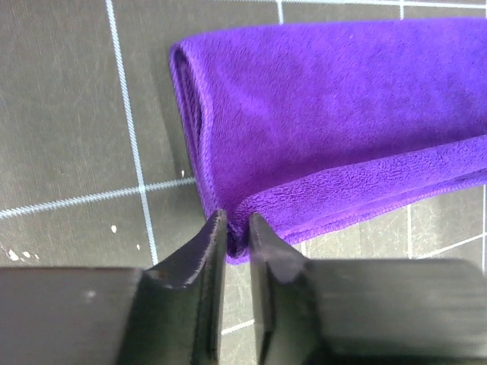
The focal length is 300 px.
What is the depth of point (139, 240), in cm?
17.8
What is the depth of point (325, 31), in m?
0.191
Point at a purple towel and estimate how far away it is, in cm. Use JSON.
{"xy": [322, 127], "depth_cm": 19.8}
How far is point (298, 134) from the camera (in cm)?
19.1
